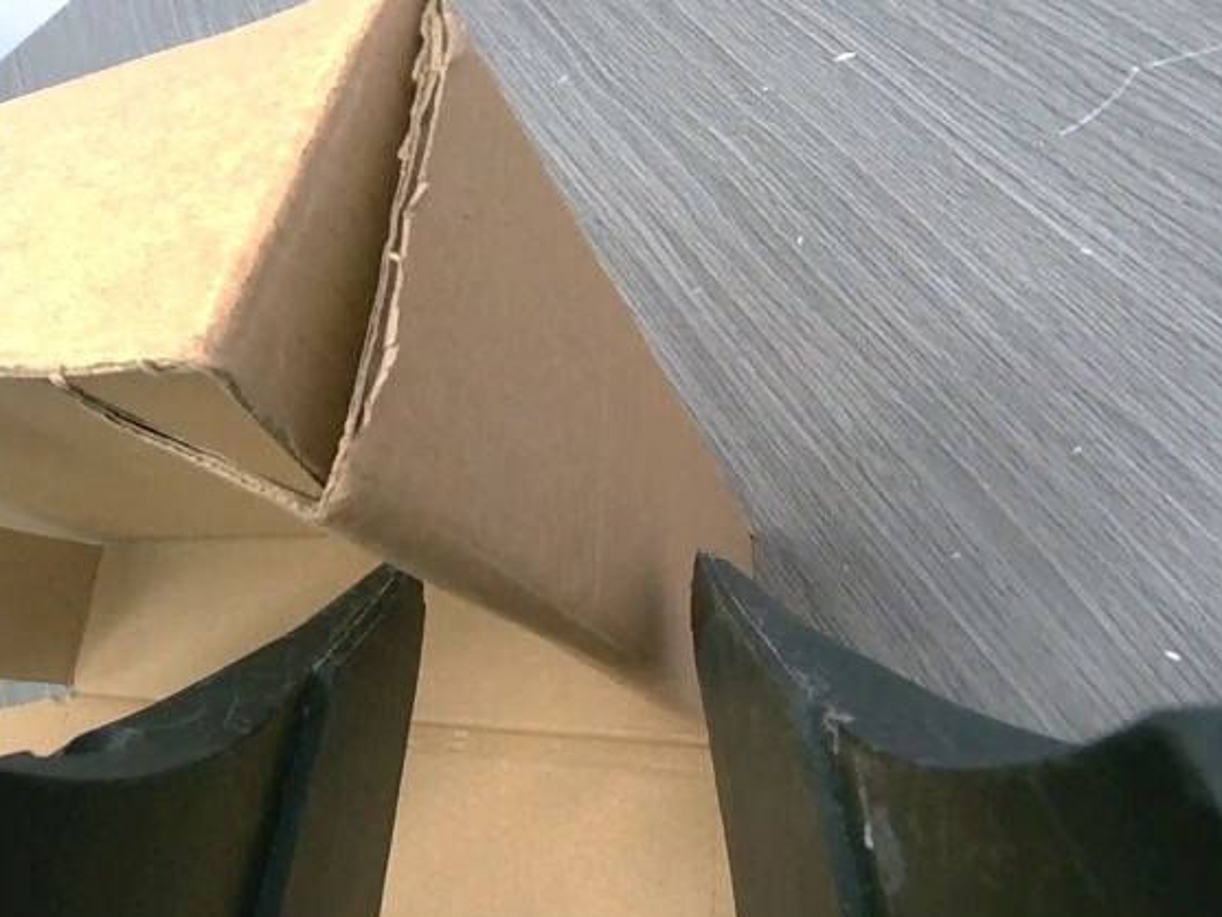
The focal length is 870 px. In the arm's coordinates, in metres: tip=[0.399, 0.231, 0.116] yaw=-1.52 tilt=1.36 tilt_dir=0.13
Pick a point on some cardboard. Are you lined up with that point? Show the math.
Cardboard: pixel (264, 279)
Where the gripper would land if lowered straight down: (550, 569)
Gap right in the image ≈ 0.007 m (measured parallel to the ground, though from here the point appears left of the landing spot)
Gap up in the image ≈ -0.003 m
Image right, in the arm's axes = (cos(yaw), sin(yaw)) = (cos(-1.52), sin(-1.52)) = (0.051, -0.999)
Image up, in the arm's axes = (-sin(yaw), cos(yaw)) = (0.999, 0.051)
Move = gap right × image right + gap up × image up = 0.007 × (0.051, -0.999) + (-0.003) × (0.999, 0.051) = (-0.003, -0.007) m
New position = tip + move = (0.399, 0.231) + (-0.003, -0.007) = (0.396, 0.224) m
Distance to move = √((-0.003)² + (-0.007)²) = 0.008 m
Lined up (within 0.02 m)? 0.008 < 0.02, so yes
